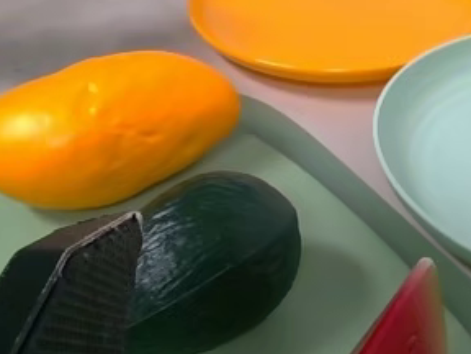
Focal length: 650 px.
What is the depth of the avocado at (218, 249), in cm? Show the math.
True span ≈ 6.0 cm
Edges: (205, 349), (230, 172)
Span in the image = √((230 − 205)² + (349 − 172)²) = 179 px
Distance = focal length × true span / span in the image = 650 × 6.0 / 179 = 21.8 cm
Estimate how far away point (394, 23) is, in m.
0.400
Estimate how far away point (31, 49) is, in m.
0.398
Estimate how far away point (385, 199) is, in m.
0.276
